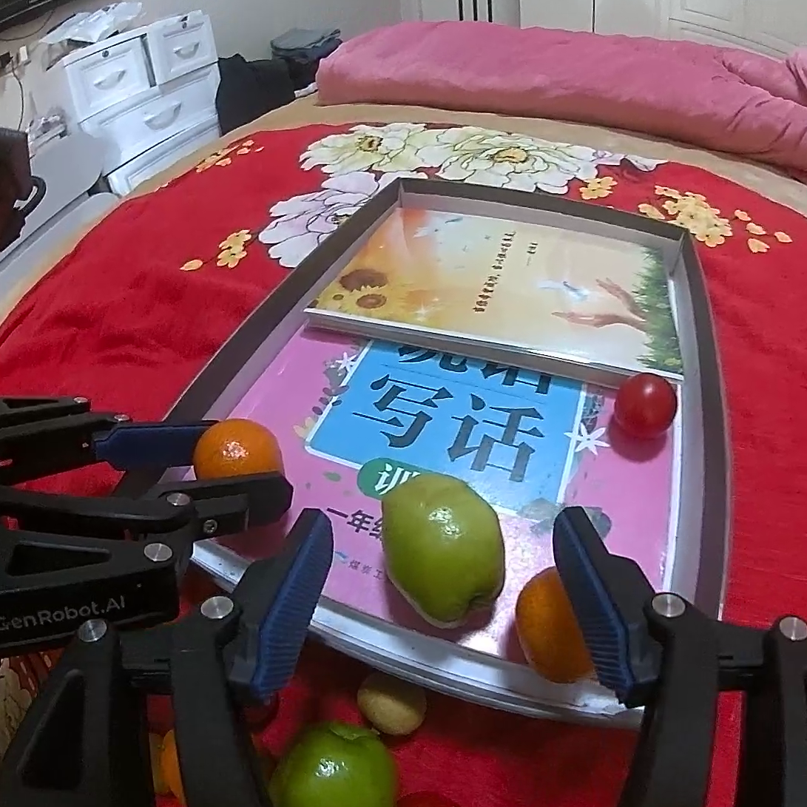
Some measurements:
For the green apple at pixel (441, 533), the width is 3.9 cm.
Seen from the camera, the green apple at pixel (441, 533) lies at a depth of 13.1 cm.
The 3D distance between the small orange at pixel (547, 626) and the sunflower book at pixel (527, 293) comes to 18.8 cm.
